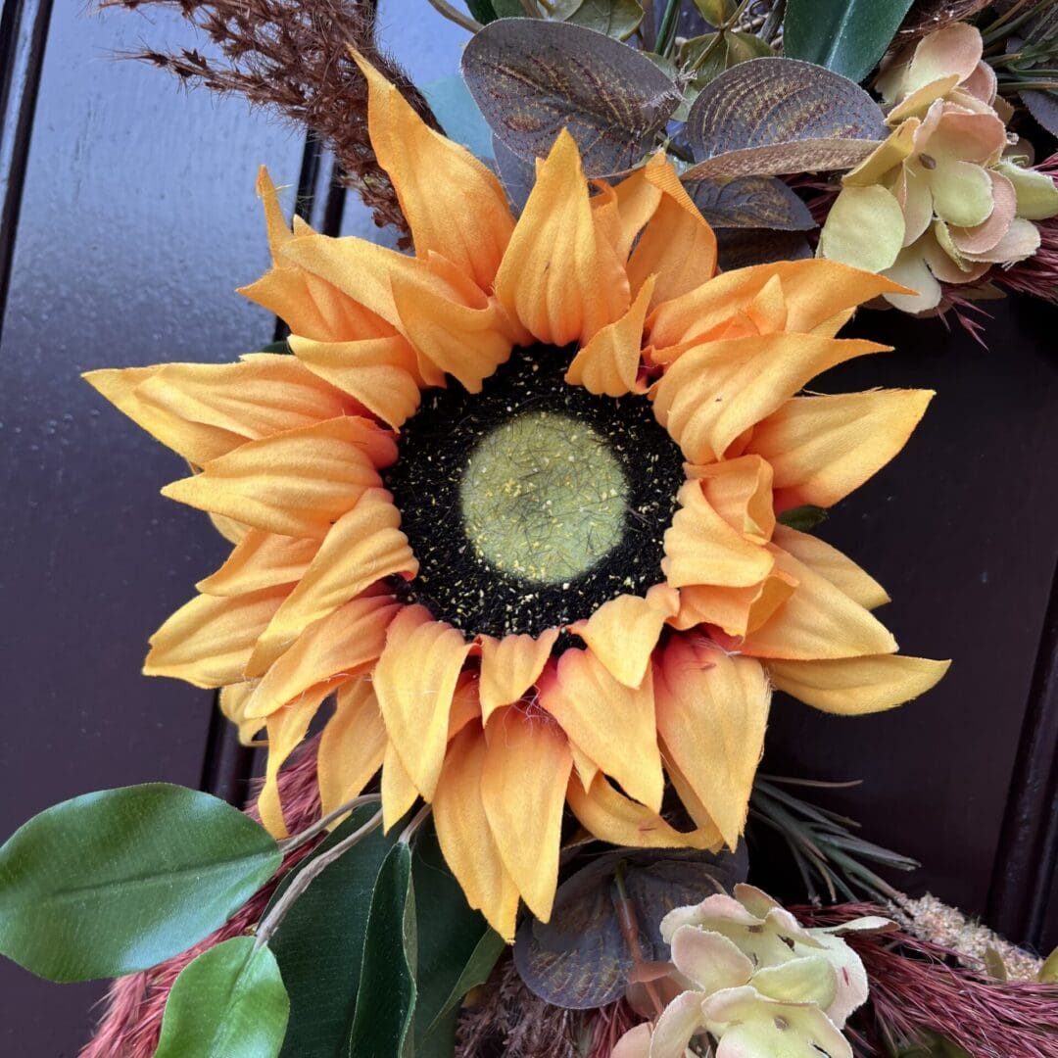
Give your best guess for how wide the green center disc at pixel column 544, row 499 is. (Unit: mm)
Approx. 32 millimeters
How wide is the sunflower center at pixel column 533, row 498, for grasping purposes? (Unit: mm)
Approx. 55 millimeters
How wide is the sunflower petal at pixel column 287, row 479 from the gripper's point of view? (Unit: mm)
Approx. 18 millimeters
